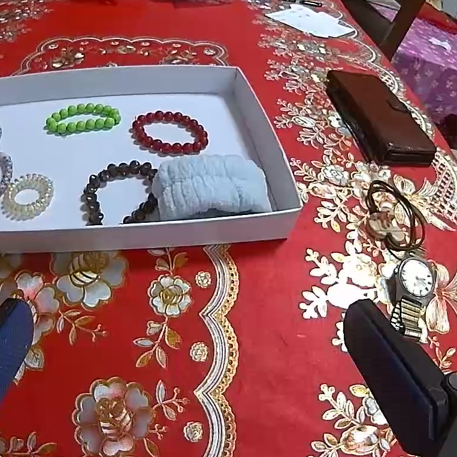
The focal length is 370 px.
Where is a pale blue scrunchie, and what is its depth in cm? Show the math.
Position in the image: (201, 184)
Endpoints: (152, 190), (265, 180)
Size in the image = sqrt((265 - 152)^2 + (190 - 180)^2) = 113 px
True size: about 8.0 cm
Depth = focal length * true size / size in the image = 370 * 8.0 / 113 = 26.2 cm
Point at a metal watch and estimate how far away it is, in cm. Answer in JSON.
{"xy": [414, 278], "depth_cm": 23.4}
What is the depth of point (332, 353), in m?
0.211
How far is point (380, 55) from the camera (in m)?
0.551
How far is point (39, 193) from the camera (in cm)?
28.9
